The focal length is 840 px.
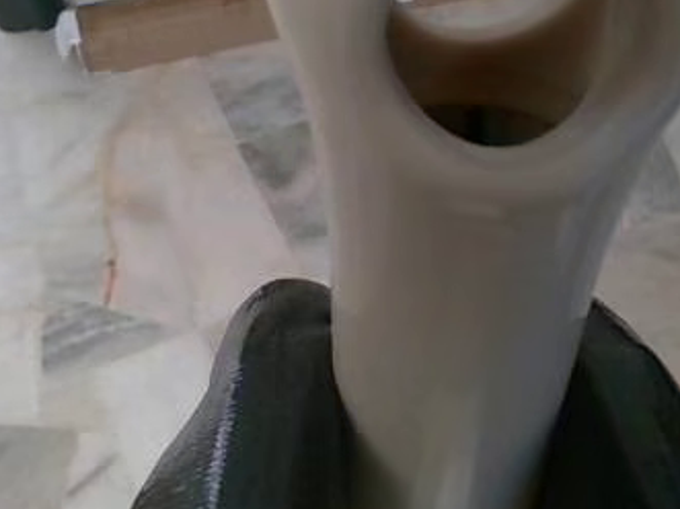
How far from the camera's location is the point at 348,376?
0.232 ft

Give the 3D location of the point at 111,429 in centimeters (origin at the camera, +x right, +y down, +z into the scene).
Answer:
(-24.9, 19.3, 92.6)

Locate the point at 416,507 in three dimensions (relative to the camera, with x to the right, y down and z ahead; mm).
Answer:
(7, 23, 77)

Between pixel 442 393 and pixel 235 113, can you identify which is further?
pixel 235 113

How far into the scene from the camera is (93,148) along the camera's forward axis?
1235mm

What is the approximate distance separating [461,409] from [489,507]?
1.5cm

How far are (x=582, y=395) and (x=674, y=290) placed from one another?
0.95m

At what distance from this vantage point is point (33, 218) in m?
1.16

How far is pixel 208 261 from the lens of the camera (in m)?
1.07

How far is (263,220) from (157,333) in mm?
207

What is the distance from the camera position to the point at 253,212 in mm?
1112

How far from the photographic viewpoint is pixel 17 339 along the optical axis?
102.3 centimetres

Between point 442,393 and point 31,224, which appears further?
point 31,224

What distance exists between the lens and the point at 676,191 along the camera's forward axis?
1046 millimetres

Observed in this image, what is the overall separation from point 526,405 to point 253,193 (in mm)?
1079

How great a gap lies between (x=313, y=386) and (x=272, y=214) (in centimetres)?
104.0

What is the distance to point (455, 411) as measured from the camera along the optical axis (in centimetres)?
6.8

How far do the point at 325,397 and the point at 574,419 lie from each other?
0.02 metres

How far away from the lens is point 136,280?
3.483 ft

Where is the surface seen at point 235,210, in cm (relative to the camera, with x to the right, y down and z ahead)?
(-13.7, -5.9, 111.9)
